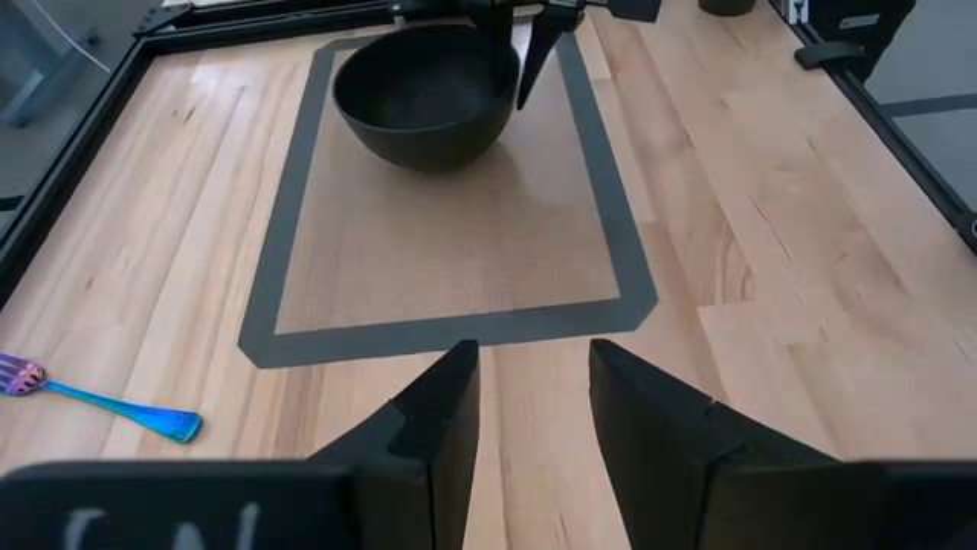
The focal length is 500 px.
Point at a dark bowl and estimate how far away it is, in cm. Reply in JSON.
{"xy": [425, 83], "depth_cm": 45.0}
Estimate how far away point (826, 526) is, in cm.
4.0
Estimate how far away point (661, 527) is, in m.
0.072
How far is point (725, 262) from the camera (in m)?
0.351
